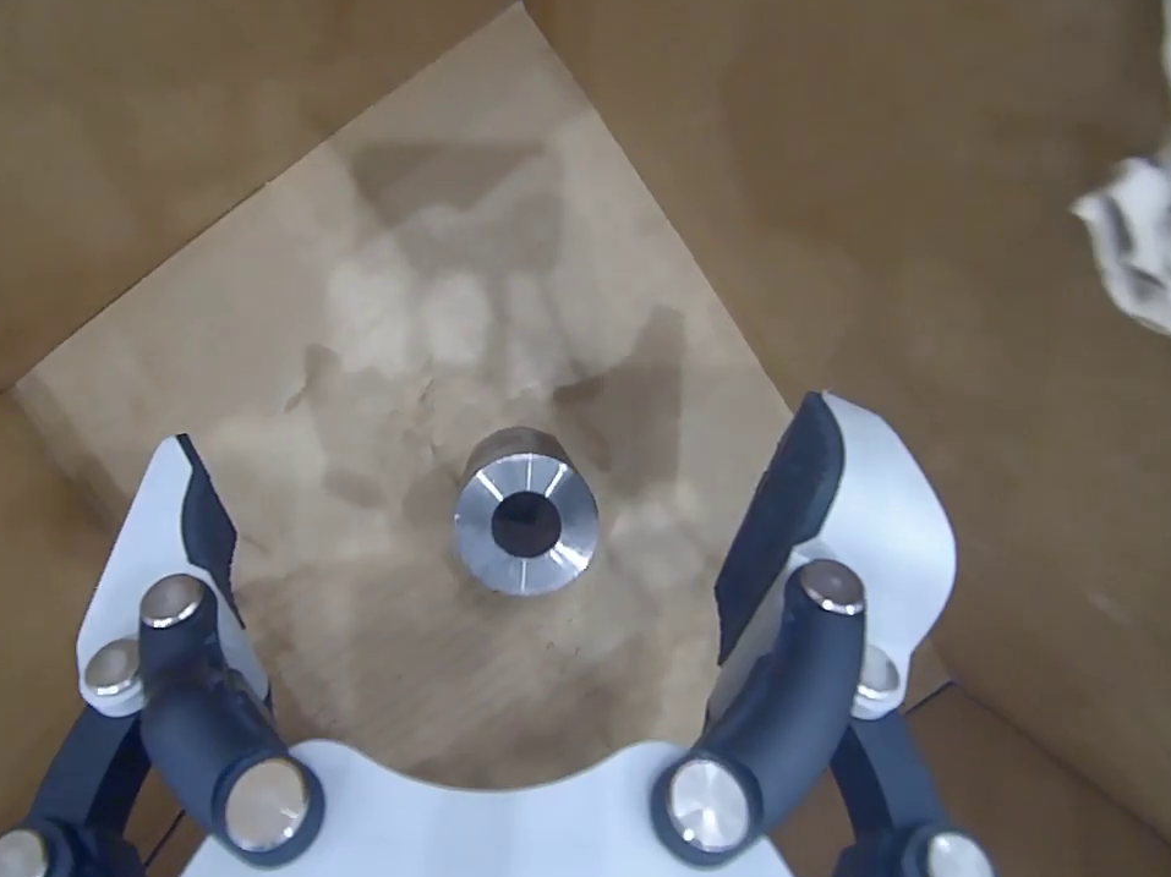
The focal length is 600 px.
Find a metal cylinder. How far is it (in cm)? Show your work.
Position in the image: (525, 521)
Endpoints: (454, 511), (596, 511)
Size in pixels = 596 - 454 = 142 px
Physical size ≈ 3.7 cm
Depth = focal length * physical size / size in pixels = 600 * 3.7 / 142 = 15.6 cm
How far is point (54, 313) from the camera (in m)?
0.173
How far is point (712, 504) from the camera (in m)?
0.206
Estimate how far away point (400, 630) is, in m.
0.208
